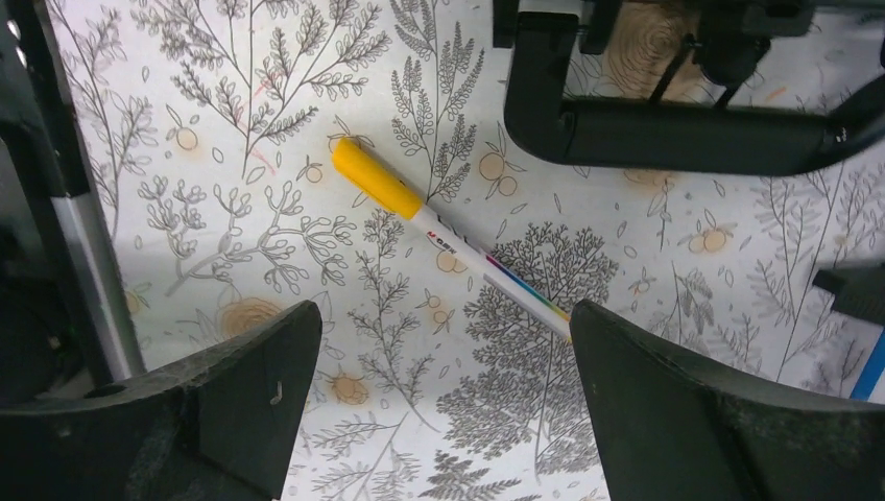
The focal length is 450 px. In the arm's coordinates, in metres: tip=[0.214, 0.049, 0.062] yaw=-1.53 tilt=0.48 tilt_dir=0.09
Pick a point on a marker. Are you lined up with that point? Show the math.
Marker: pixel (358, 167)
Where the gripper would land: (448, 244)
Error right in the image: about -0.037 m
Error up in the image: about 0.038 m
Image right, in the arm's axes = (cos(yaw), sin(yaw)) = (cos(-1.53), sin(-1.53)) = (0.041, -0.999)
Image up, in the arm's axes = (-sin(yaw), cos(yaw)) = (0.999, 0.041)
Move = error right * image right + error up * image up = -0.037 * (0.041, -0.999) + 0.038 * (0.999, 0.041) = (0.036, 0.039) m
New position = tip + move = (0.214, 0.049) + (0.036, 0.039) = (0.250, 0.088) m
Length of the move = sqrt(0.036^2 + 0.039^2) = 0.053 m
Lined up (within 0.02 m)? 0.053 >= 0.02, so no
